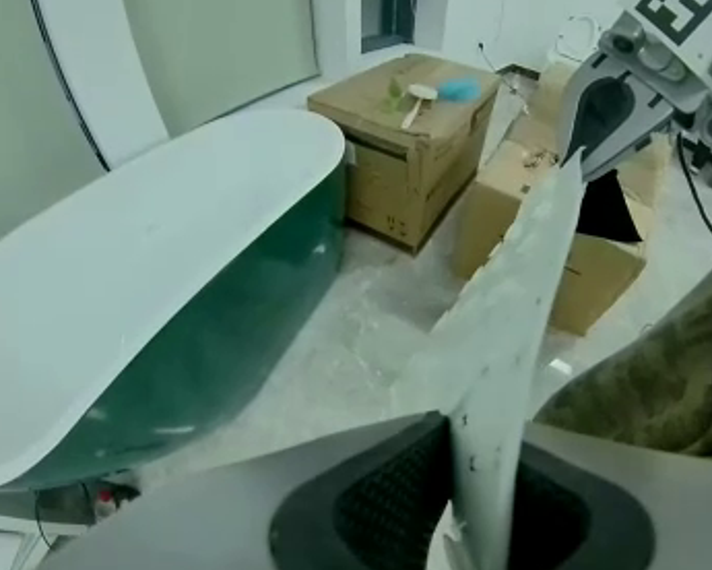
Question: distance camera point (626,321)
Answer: 99.7 cm

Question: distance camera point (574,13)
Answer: 170.1 cm

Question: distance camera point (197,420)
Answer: 77.7 cm

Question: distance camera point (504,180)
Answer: 83.9 cm

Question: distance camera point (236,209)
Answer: 120.0 cm

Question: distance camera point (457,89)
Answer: 99.7 cm

